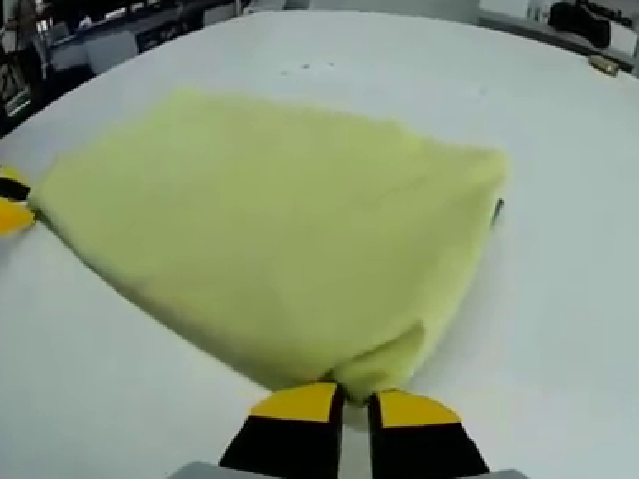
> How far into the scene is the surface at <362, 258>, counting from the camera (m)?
Estimated at 0.159 m.
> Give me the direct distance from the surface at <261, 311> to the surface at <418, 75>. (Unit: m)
Straight line: 0.372 m.
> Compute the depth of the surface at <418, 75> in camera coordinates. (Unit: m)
It's 0.391 m away.
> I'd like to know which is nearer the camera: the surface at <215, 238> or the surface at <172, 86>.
The surface at <215, 238>, it seems.
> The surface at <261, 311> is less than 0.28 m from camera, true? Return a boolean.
True
